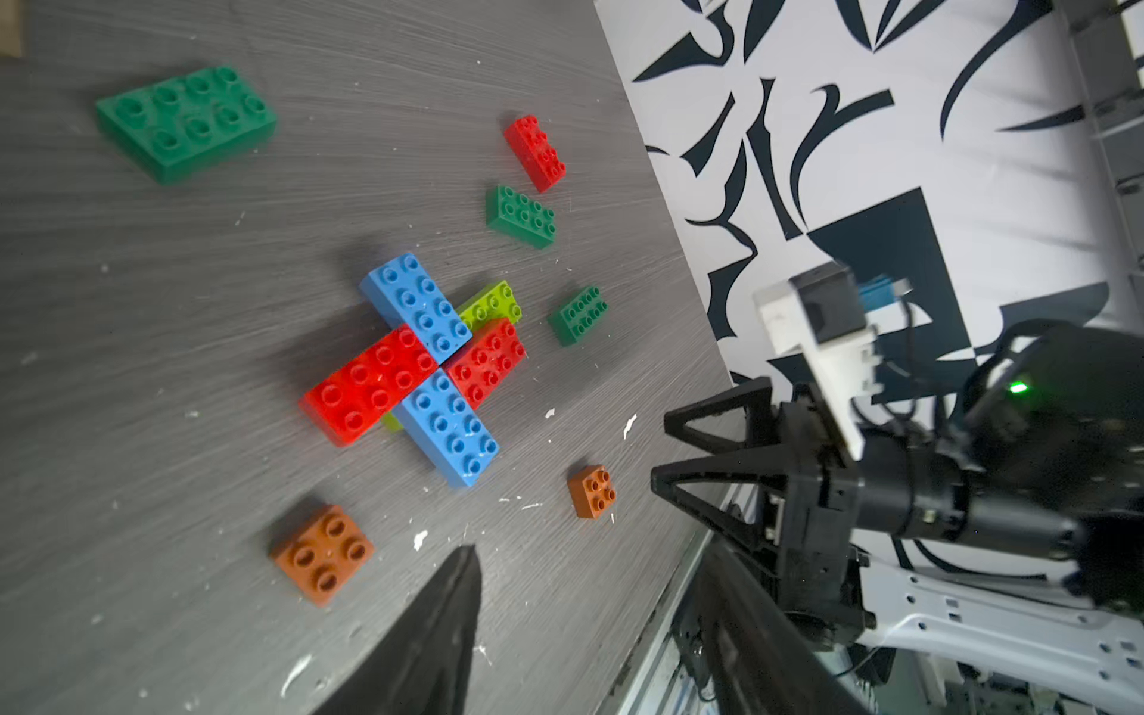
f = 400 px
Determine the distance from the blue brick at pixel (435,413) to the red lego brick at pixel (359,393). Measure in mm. 43 millimetres
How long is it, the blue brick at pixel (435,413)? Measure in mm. 62 millimetres
